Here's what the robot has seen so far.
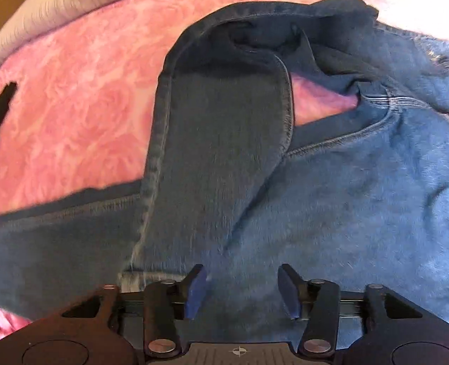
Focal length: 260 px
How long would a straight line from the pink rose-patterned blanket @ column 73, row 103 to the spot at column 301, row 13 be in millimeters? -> 408
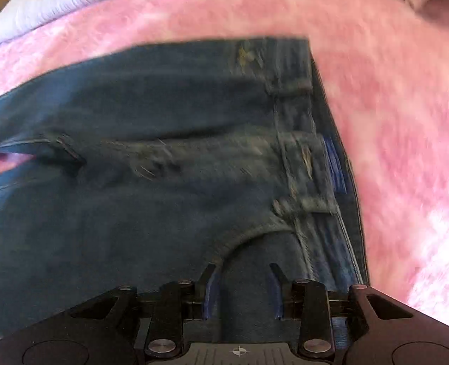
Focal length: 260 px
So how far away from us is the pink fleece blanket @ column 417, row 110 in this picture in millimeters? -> 251
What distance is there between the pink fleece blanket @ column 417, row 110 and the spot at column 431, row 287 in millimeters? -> 206
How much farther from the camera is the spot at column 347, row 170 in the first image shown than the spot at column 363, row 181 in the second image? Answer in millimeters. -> 34
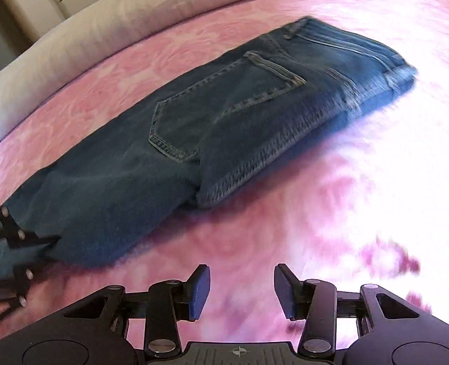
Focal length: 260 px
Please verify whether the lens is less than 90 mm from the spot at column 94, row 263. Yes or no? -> No
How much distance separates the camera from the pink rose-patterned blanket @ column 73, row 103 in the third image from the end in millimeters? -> 423
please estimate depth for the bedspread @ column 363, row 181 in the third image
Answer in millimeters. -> 178
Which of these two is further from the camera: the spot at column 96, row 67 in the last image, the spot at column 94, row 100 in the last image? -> spot at column 96, row 67 in the last image
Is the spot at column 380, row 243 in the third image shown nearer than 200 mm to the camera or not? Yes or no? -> Yes
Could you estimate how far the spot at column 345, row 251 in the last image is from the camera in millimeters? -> 154
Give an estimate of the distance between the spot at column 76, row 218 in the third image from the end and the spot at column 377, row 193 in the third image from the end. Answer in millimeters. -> 357
